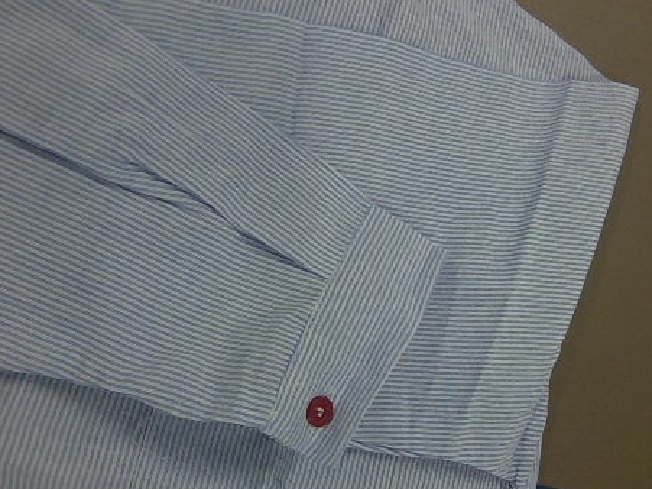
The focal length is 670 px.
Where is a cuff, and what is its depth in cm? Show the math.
Location: (366, 317)
Opposite edges: (291, 446), (415, 230)
Size in pixels = √((415 - 291)² + (446 - 230)²) = 249 px
True size ≈ 11.6 cm
Depth = focal length · true size / size in pixels = 670 · 11.6 / 249 = 31.2 cm
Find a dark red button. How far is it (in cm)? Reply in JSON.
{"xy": [321, 407], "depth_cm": 29.1}
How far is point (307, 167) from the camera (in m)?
0.31
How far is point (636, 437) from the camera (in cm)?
37.3
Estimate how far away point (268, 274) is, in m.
0.30
